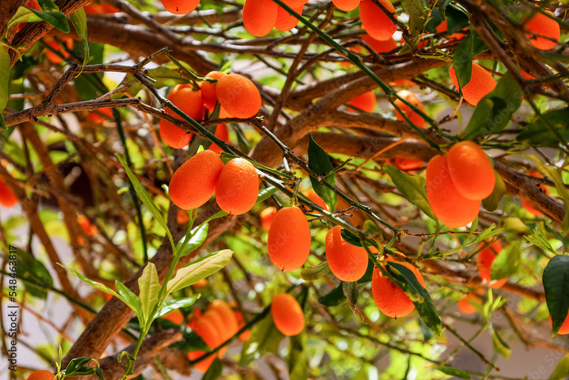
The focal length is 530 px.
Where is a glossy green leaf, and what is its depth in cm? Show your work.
Location: (320, 170)
Edges: (310, 133), (332, 209)
Apparent size = √((332 − 310)² + (209 − 133)²) = 79 px
Physical size ≈ 4.6 cm
Distance = focal length × physical size / apparent size = 530 × 4.6 / 79 = 30.9 cm
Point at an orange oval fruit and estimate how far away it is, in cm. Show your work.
Location: (448, 195)
Edges: (429, 161), (464, 225)
Apparent size = √((464 − 429)² + (225 − 161)²) = 73 px
Physical size ≈ 3.6 cm
Distance = focal length × physical size / apparent size = 530 × 3.6 / 73 = 26.1 cm
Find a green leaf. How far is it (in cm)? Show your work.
Location: (146, 199)
Edges: (116, 153), (173, 248)
Apparent size = √((173 − 116)² + (248 − 153)²) = 111 px
Physical size ≈ 6.5 cm
Distance = focal length × physical size / apparent size = 530 × 6.5 / 111 = 31.0 cm
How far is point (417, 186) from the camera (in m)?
0.295
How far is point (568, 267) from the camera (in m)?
0.279
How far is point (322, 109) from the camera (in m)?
0.433
